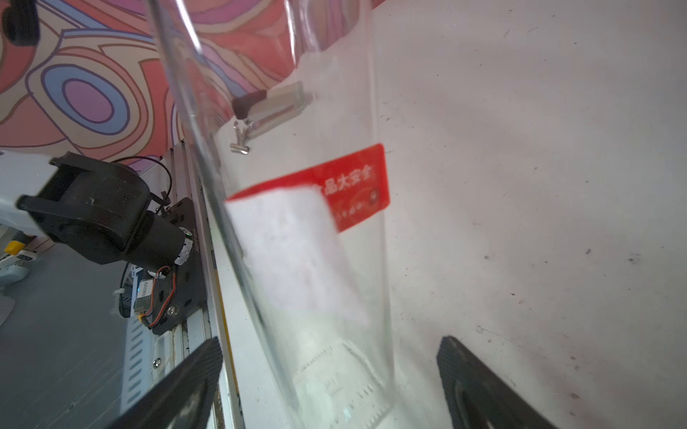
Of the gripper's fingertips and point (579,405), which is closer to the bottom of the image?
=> point (579,405)
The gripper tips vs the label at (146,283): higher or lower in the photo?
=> lower
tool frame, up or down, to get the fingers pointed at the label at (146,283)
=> down
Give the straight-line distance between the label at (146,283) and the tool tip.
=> 13.3 inches
